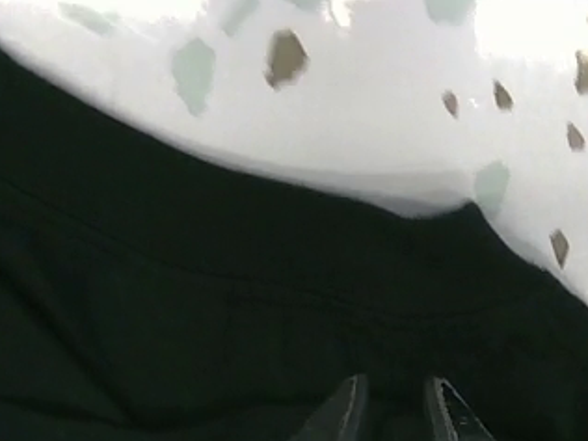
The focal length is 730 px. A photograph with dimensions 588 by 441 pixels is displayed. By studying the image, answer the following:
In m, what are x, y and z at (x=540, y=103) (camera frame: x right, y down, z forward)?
(0.056, -0.027, 0.165)

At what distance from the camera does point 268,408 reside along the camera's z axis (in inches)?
7.34

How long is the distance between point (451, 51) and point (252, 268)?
69 millimetres

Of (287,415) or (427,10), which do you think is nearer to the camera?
(427,10)

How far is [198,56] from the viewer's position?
0.572ft

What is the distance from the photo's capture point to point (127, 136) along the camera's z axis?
0.593ft

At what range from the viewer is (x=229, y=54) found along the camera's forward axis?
0.173m

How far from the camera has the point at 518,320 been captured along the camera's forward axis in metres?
0.173

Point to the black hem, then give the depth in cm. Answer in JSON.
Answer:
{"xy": [164, 294], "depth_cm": 18.6}

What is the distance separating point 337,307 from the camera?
18.0 centimetres

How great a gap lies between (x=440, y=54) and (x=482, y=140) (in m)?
0.022

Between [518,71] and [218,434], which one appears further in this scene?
[218,434]

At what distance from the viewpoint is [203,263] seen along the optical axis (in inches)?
7.23

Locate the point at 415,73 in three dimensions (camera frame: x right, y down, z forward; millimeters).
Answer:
(28, -33, 168)

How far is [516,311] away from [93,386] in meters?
0.108

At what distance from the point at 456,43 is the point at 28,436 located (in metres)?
0.144

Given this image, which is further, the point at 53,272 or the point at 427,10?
the point at 53,272

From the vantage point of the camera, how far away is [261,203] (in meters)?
0.179
